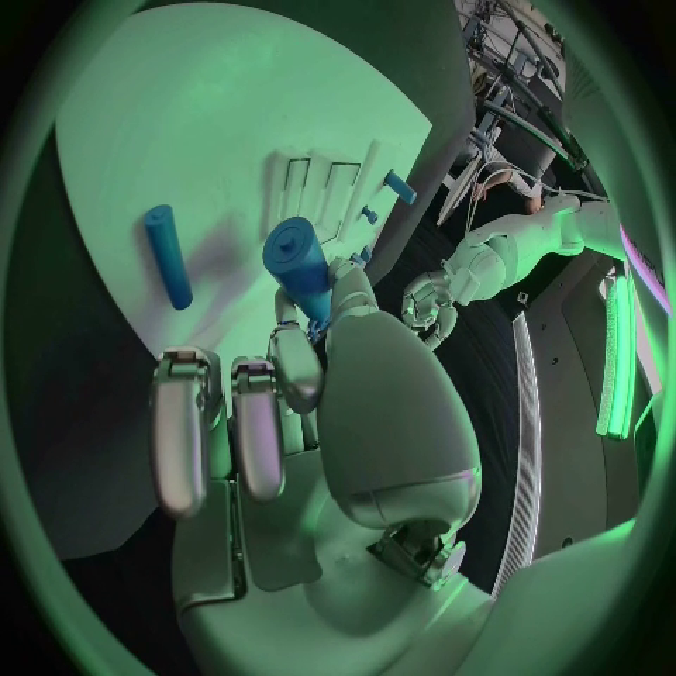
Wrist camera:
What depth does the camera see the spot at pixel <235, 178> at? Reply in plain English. From where the picture was taken, the spot at pixel <235, 178> is about 87 millimetres away.
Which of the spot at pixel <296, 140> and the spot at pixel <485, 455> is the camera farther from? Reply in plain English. Looking at the spot at pixel <296, 140> and the spot at pixel <485, 455>, the one further back is the spot at pixel <485, 455>.
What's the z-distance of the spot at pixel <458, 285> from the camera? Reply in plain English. The spot at pixel <458, 285> appears at a camera distance of 293 millimetres.
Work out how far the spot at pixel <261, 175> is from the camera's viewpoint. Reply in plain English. The estimated depth of the spot at pixel <261, 175> from the camera is 99 millimetres.
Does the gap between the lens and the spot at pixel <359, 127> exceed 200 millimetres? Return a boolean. false
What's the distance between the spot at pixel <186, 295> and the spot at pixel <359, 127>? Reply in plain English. The estimated distance from the spot at pixel <359, 127> to the spot at pixel <186, 295> is 170 millimetres.
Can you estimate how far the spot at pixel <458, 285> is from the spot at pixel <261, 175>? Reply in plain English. A string stretched from the spot at pixel <261, 175> to the spot at pixel <458, 285> would measure 331 millimetres.
